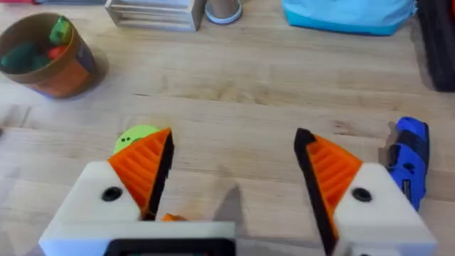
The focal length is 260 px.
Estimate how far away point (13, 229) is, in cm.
40.8
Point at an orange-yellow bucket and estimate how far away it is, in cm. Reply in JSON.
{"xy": [64, 78], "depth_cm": 44.8}
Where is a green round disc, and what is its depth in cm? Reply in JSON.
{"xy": [136, 129], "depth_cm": 44.5}
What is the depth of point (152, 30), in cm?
56.1
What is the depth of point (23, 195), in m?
0.43
